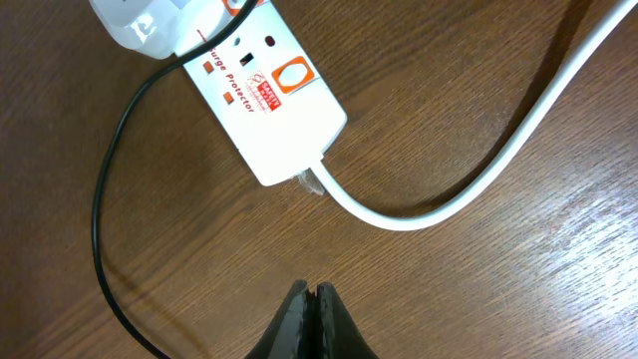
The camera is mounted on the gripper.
Input: the camera and the surface at (75,105) less than 17 in apart? Return JSON.
Output: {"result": true}
Input: Determine whether the surface at (111,77) or the surface at (599,194) is closer to the camera. Return JSON.
Output: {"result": "surface at (599,194)"}
Input: How far does the surface at (435,58) lie from the point of view of this shot (inches)? Return JSON.
Output: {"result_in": 7.8}
